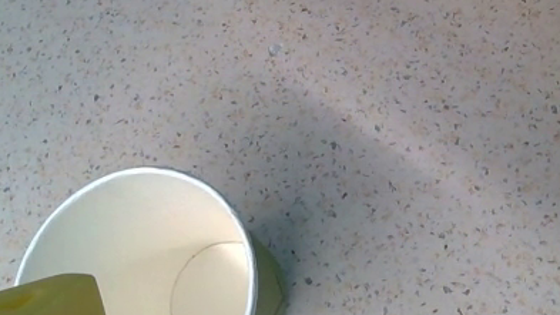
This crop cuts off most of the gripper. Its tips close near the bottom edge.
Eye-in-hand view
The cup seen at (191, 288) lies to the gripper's left.
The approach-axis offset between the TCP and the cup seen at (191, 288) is 15 centimetres.
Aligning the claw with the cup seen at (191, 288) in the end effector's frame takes 9 centimetres left and 15 centimetres down.
